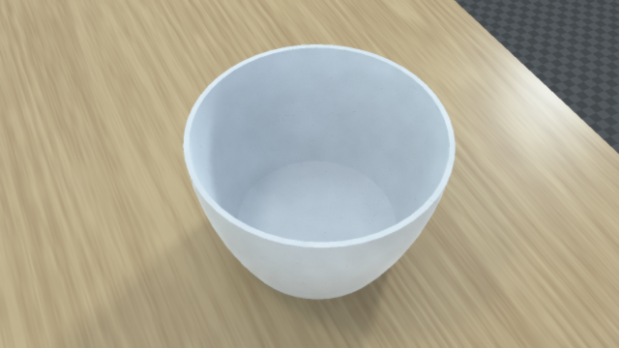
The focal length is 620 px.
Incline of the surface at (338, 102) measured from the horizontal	78°
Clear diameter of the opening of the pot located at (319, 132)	14 cm
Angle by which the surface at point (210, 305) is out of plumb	90°
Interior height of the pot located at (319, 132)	9 cm
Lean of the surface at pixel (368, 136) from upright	15°
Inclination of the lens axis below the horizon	52°
